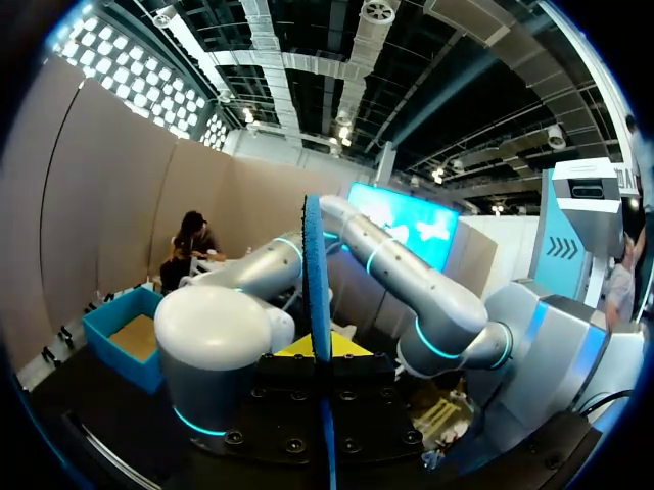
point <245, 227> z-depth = 2464 millimetres.
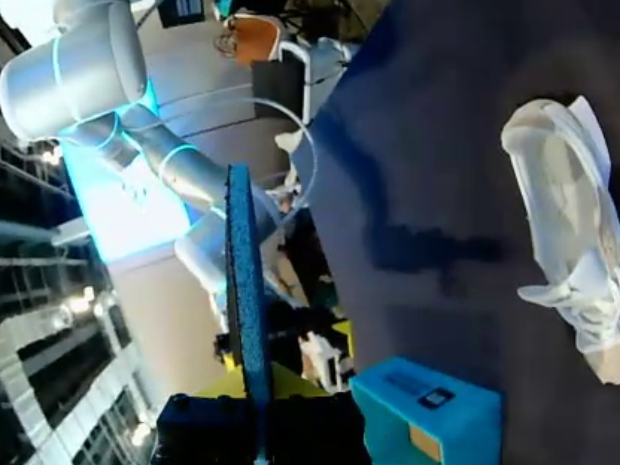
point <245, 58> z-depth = 1588 millimetres.
